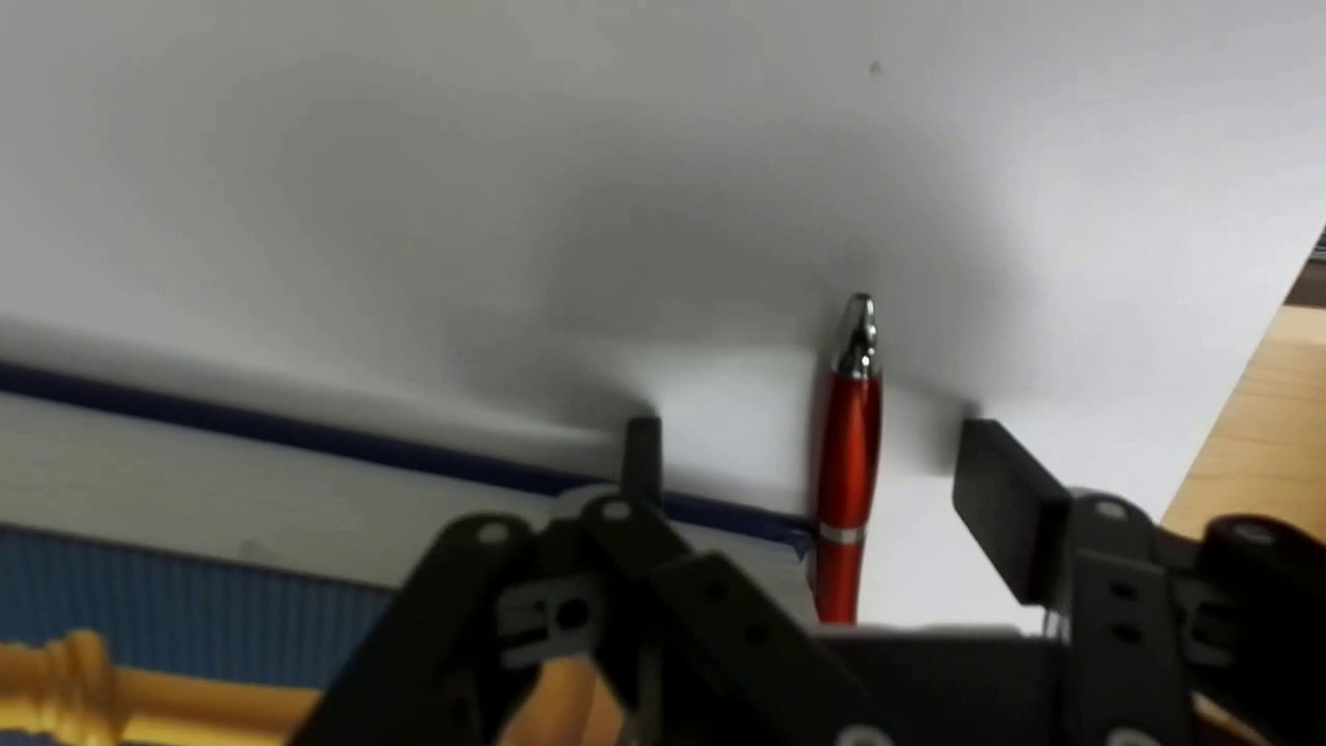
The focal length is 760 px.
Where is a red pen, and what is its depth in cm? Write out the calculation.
Pixel: (849, 446)
Edge pixels: (820, 455), (878, 460)
Apparent span = √((878 - 820)² + (460 - 455)²) = 58 px
Real span ≈ 1.2 cm
Distance = focal length × real span / apparent span = 760 × 1.2 / 58 = 15.7 cm
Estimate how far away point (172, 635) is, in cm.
13.5
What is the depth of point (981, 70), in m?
0.130
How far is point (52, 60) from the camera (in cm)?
12.6
